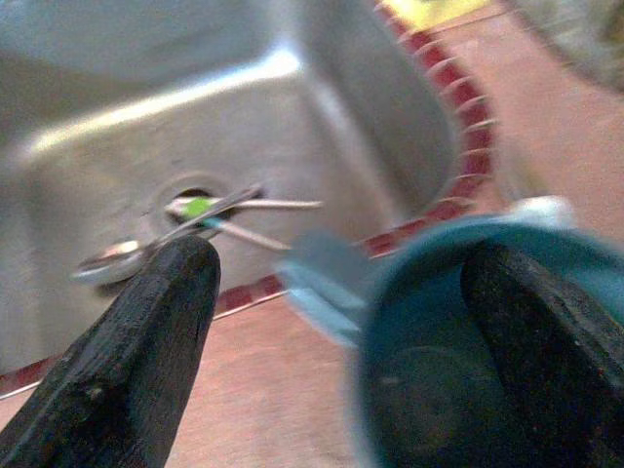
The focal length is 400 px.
### Depth-wise, pixel (x=602, y=131) or pixel (x=292, y=37): which comes first?
A) pixel (x=602, y=131)
B) pixel (x=292, y=37)
A

### From where the camera is, is pixel (x=251, y=364) the more distant one compared to pixel (x=344, y=212)?
A) No
B) Yes
A

### Depth-wise, how much farther is pixel (x=486, y=34) than pixel (x=496, y=147)?
A) 7.9 cm
B) 4.4 cm
C) 2.4 cm
B

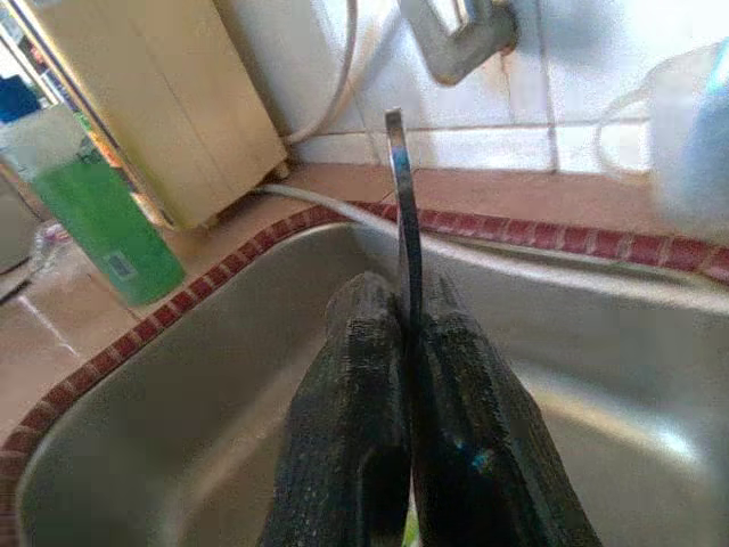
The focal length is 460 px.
### Depth-wise, pixel (x=615, y=408) or pixel (x=299, y=218): which comes first?
A) pixel (x=299, y=218)
B) pixel (x=615, y=408)
B

### From where the camera is, is pixel (x=204, y=344) the more distant one compared to pixel (x=653, y=170)?
A) Yes
B) No
A

### Depth-wise, how much farther is pixel (x=182, y=18) than pixel (x=5, y=439)?
A) 2.2 cm
B) 9.8 cm
C) 1.1 cm
D) 4.7 cm
B

